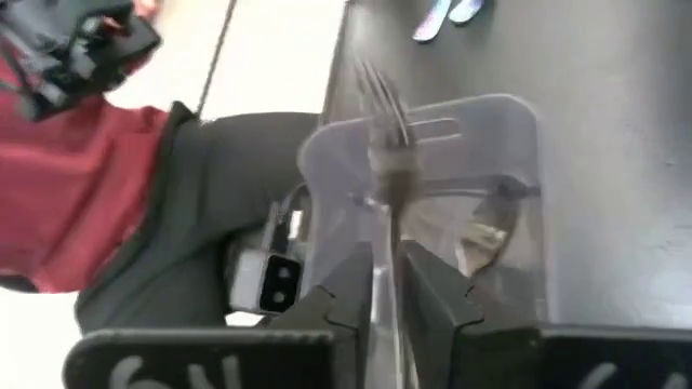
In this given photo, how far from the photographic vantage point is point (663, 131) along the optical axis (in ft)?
0.654

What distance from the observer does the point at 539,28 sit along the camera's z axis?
258mm

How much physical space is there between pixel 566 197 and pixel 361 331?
0.646ft

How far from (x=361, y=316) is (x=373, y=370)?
0.186m

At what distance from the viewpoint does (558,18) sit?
0.829 ft

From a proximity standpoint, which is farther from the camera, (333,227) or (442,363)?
(333,227)

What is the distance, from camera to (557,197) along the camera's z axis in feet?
0.709

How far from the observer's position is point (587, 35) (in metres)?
0.238

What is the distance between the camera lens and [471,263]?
0.726ft

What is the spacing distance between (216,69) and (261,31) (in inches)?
13.28

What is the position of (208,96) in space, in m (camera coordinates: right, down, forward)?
(-0.783, -0.544, 1.909)

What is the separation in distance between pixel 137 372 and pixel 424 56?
31.4cm

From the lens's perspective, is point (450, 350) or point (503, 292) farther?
point (503, 292)

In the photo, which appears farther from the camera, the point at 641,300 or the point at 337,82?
the point at 337,82

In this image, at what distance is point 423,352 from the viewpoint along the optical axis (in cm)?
8.1

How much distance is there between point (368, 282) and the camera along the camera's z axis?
78mm

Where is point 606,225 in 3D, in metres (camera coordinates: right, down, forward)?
(0.145, 0.016, 0.199)

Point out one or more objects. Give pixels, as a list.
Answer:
- grey fork (381, 119)
